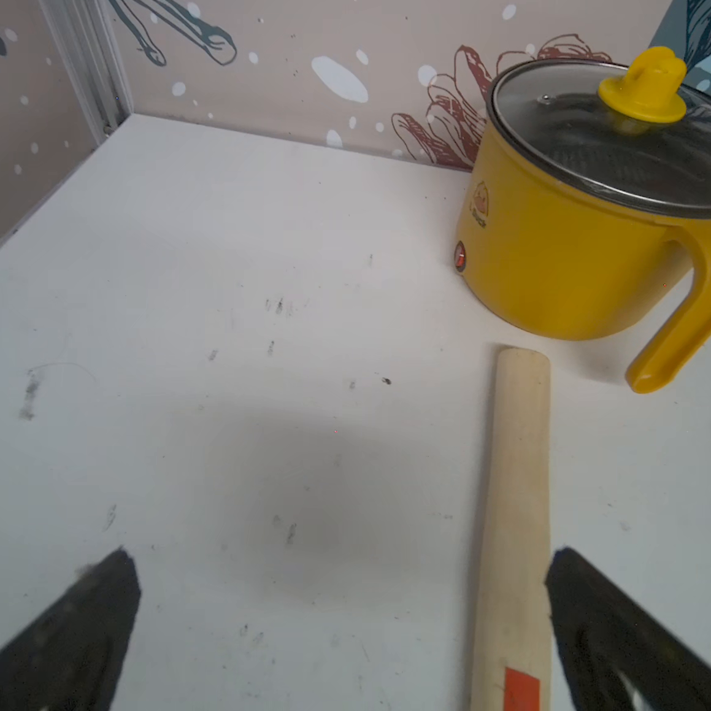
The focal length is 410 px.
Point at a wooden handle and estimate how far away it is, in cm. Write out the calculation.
Pixel: (511, 630)
Edge pixels: (483, 529), (549, 532)
Apparent span = √((549 − 483)² + (532 − 529)²) = 66 px
Actual span ≈ 3.3 cm
Distance from the camera = focal length × actual span / apparent span = 410 × 3.3 / 66 = 20.5 cm
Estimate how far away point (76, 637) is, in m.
0.074
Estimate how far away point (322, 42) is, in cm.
41.6
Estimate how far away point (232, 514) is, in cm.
23.0
